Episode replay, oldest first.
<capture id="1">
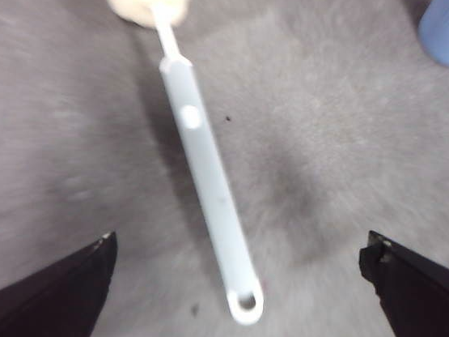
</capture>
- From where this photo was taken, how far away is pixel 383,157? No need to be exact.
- The camera is 0.25 m from pixel 383,157.
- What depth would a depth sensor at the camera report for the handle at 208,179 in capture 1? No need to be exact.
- Approximately 0.21 m.
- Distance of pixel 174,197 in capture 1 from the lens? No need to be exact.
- Its depth is about 0.23 m.
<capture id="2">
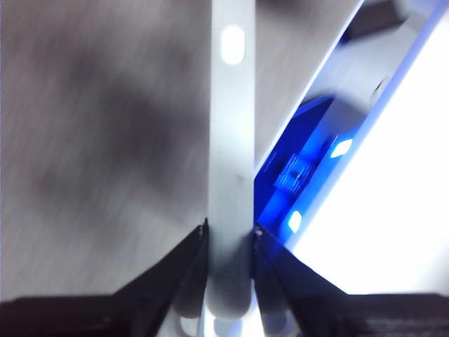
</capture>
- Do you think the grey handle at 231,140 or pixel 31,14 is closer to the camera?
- the grey handle at 231,140
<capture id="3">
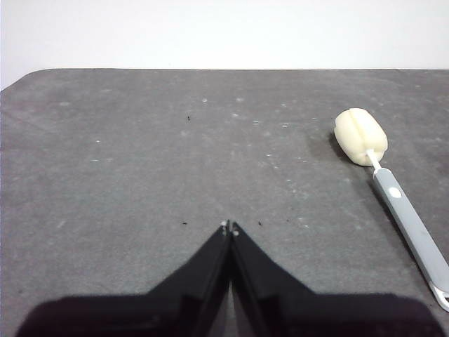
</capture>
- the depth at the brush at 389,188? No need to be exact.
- 0.33 m, roughly.
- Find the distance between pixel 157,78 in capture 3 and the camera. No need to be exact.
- It's roughly 0.65 m from the lens.
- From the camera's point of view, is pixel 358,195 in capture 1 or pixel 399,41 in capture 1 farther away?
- It's pixel 399,41 in capture 1.
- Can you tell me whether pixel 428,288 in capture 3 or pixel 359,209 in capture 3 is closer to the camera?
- Pixel 428,288 in capture 3 is in front.
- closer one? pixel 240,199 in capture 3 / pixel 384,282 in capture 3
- The closer one is pixel 384,282 in capture 3.
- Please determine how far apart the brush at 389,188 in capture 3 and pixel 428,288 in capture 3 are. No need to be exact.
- Estimated: 0.11 m.
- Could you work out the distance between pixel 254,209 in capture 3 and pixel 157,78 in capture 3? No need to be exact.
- It comes to 0.44 m.
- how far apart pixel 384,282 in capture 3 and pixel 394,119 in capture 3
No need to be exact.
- Somewhere around 0.35 m.
